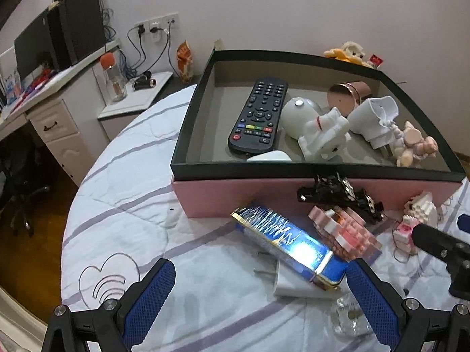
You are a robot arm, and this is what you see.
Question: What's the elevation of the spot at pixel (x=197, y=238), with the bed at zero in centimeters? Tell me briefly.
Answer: It's 0.0 cm up.

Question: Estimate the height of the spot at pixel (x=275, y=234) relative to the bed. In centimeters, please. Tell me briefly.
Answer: Its height is 2.8 cm.

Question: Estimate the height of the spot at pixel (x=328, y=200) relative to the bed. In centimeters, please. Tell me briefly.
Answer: It's 3.9 cm up.

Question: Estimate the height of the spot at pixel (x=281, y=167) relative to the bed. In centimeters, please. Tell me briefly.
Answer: It's 5.2 cm up.

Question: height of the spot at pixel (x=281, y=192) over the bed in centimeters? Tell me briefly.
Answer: Its height is 3.0 cm.

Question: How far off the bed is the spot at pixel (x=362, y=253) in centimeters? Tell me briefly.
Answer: Its height is 3.5 cm.

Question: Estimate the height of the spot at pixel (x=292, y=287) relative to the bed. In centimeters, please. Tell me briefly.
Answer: It's 1.6 cm up.

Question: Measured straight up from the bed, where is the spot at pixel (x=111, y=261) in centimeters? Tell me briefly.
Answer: It's 0.0 cm up.

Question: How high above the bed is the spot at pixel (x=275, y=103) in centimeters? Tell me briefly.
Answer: Its height is 1.9 cm.

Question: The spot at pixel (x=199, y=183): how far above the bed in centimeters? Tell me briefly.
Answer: Its height is 4.0 cm.

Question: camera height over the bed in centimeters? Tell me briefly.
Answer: The camera is at 14.3 cm.

